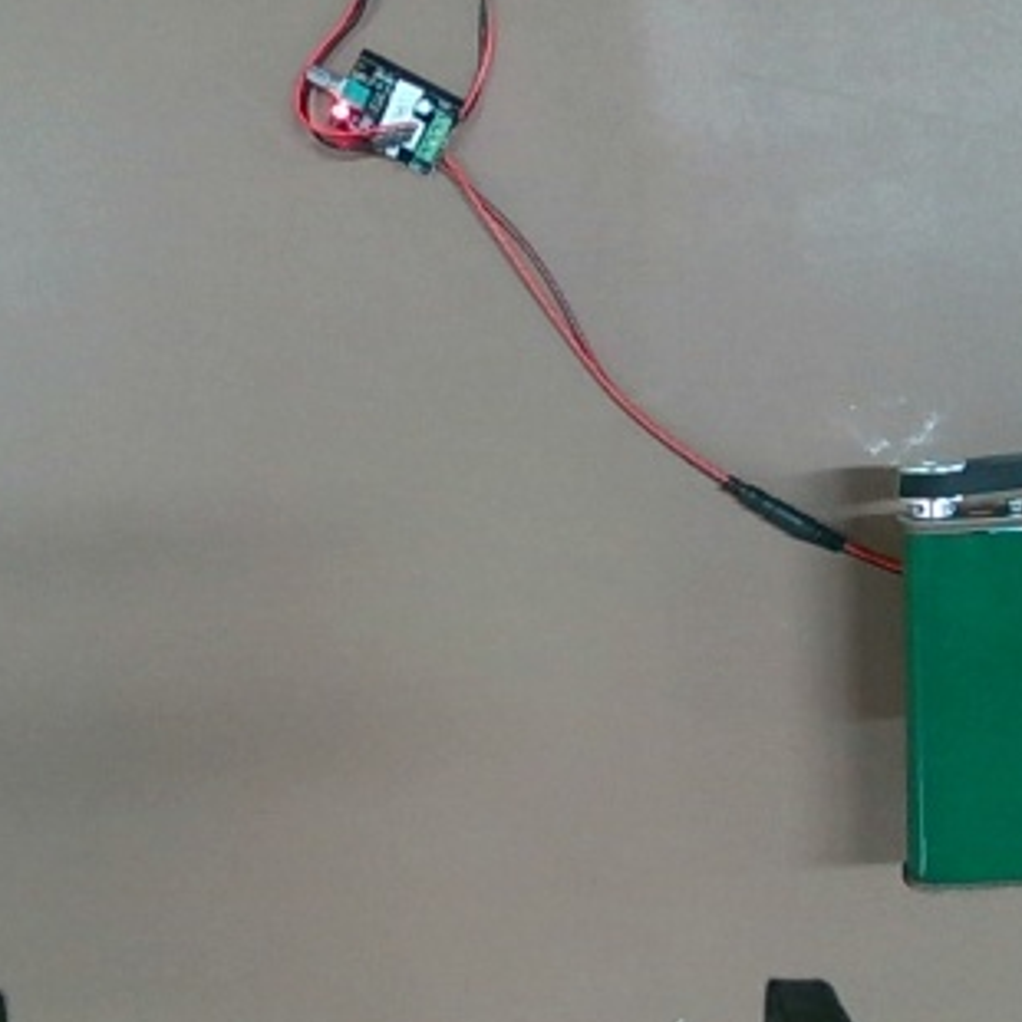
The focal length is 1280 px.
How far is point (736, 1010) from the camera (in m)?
0.62
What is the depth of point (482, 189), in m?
0.56
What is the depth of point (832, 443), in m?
0.57
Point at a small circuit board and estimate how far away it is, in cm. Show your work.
Pixel: (393, 103)
Opposite edges: (340, 86), (446, 139)
Span in pixels = √((446 − 340)² + (139 − 86)²) = 119 px
Physical span ≈ 5.0 cm
Depth = focal length × physical span / span in pixels = 1280 × 5.0 / 119 = 53.8 cm
